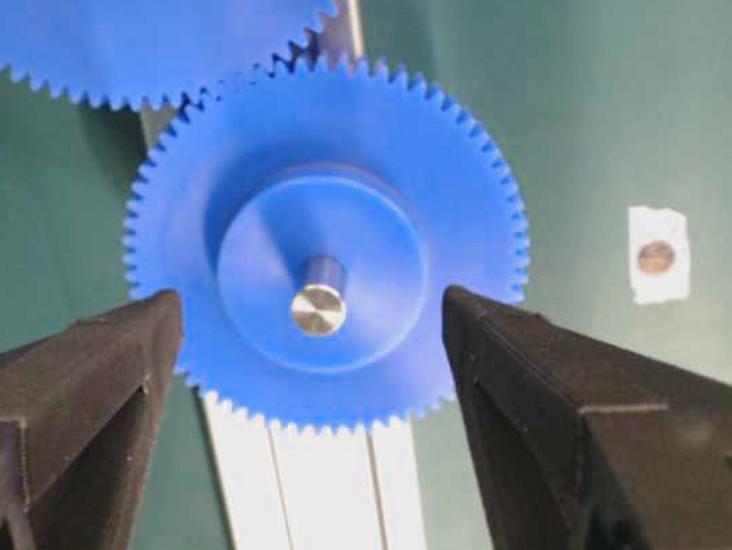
### How far back from the lens is the point at (561,321)? Use a full sentence.
From where the picture was taken, the point at (561,321) is about 11.1 inches away.

### closest to cam between the point at (402,375) and the point at (74,504)? Use a full sentence.
For the point at (402,375) versus the point at (74,504), closer to the camera is the point at (74,504).

### Need the farther of the point at (534,101) and the point at (435,181) from the camera. Use a full sentence.
Of the pair the point at (534,101) and the point at (435,181), the one farther out is the point at (534,101).

